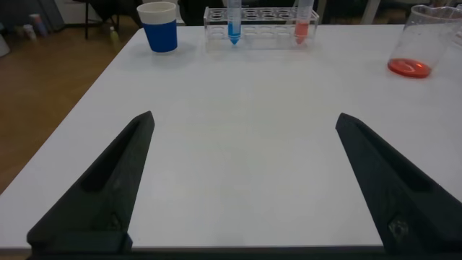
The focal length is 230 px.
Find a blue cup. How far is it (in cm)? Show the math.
Pixel: (157, 13)
Edges: (144, 28), (176, 26)
Apparent span = √((176 − 144)² + (28 − 26)²) = 32 px
Physical span ≈ 6.4 cm
Distance from the camera = focal length × physical span ÷ apparent span = 230 × 6.4 ÷ 32 = 46.0 cm
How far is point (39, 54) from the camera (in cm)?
221.3
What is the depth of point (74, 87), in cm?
177.4
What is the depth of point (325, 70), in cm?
44.9
